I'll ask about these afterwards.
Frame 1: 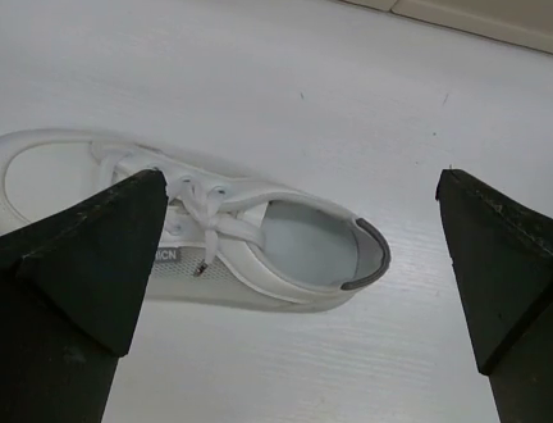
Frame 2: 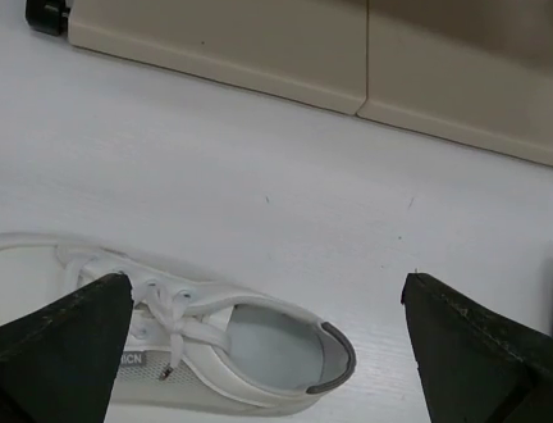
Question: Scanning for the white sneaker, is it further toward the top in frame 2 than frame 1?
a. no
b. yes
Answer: a

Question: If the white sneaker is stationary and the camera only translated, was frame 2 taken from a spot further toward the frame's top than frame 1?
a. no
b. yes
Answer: b

